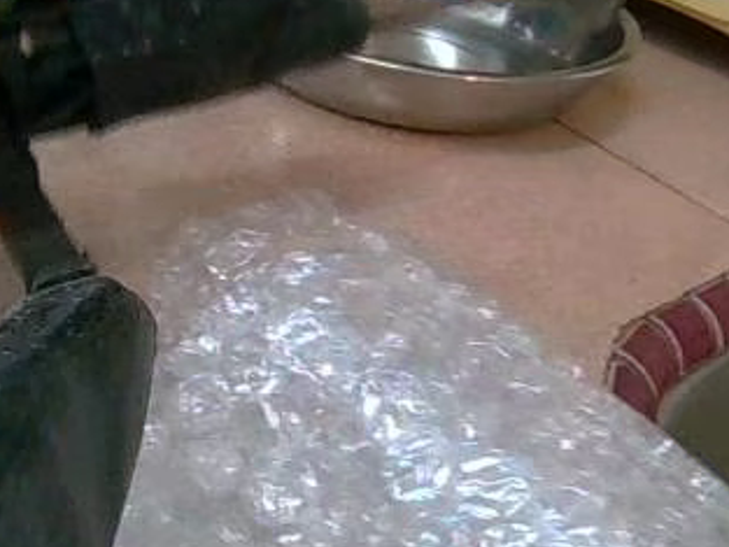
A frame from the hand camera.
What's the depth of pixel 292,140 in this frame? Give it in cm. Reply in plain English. From where the picture was taken, pixel 292,140 is about 30.4 cm away.
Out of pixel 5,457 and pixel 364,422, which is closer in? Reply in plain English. In this photo, of pixel 5,457 and pixel 364,422, the one closer to the camera is pixel 5,457.
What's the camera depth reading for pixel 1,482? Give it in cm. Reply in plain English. The image puts pixel 1,482 at a depth of 6.6 cm.
